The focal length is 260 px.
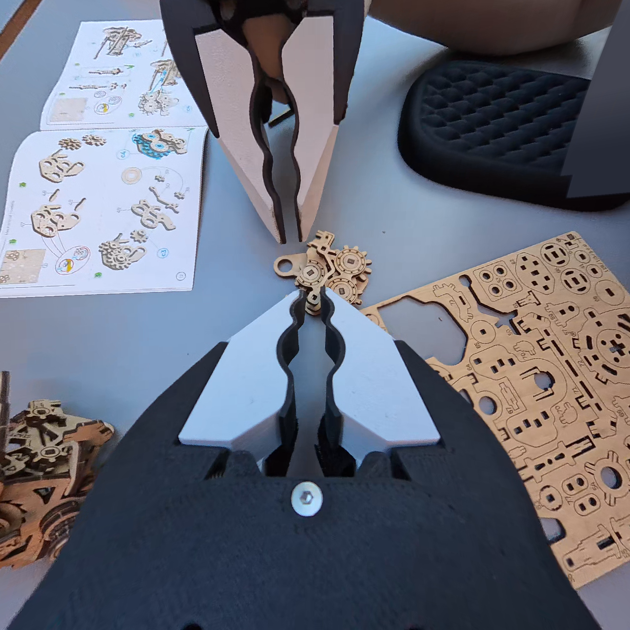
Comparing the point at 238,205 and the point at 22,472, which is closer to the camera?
the point at 22,472

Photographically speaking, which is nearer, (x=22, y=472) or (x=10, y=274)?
(x=22, y=472)

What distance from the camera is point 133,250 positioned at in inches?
7.35

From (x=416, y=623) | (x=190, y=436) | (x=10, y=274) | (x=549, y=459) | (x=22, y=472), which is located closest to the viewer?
(x=416, y=623)

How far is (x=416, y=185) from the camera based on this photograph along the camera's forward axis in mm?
207

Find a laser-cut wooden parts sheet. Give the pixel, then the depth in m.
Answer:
(511, 358), 0.162 m

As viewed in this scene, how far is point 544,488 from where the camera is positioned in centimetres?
14.0

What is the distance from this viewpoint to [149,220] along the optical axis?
0.193m

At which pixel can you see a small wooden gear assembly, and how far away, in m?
(327, 272), 0.173 m

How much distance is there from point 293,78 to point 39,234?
205 millimetres

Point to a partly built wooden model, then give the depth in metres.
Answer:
(41,460), 0.110 metres

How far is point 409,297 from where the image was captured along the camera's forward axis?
17.7 cm

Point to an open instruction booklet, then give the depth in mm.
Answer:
(102, 204), 196 mm

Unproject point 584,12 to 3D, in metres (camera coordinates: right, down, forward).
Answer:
(0.225, -0.253, 0.221)

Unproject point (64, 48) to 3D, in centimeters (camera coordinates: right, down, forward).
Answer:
(-24.6, -26.1, 25.9)

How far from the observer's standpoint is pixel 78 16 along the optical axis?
275 mm

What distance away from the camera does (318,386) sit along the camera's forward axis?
0.158 metres

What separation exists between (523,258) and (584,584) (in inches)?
7.01

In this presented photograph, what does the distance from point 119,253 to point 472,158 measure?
26.2 cm

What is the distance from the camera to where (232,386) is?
0.078m

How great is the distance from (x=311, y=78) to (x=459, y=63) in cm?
18.5
